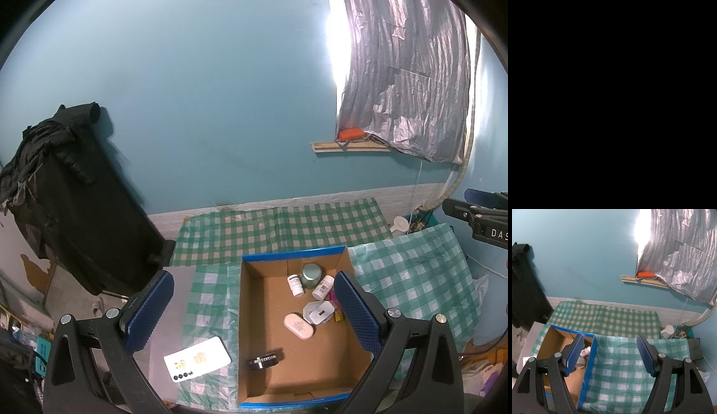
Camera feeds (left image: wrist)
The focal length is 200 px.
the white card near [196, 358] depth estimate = 347 millimetres
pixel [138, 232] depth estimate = 1048 millimetres
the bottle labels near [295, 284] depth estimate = 424 millimetres
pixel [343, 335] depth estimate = 339 millimetres
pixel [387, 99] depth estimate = 634 millimetres
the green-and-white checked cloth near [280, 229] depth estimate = 967 millimetres
